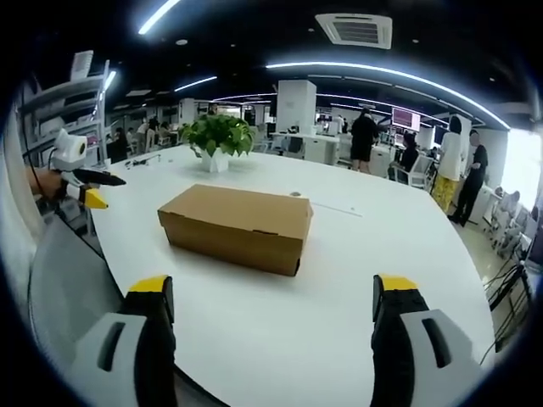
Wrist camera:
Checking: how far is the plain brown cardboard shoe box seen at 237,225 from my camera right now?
Roughly 28.9 cm
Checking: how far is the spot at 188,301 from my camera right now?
Roughly 23.4 cm
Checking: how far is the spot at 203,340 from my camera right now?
Roughly 17.6 cm
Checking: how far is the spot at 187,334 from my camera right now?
Roughly 17.9 cm
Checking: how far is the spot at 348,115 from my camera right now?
Roughly 531.6 cm
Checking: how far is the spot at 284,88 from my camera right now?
Roughly 502.1 cm
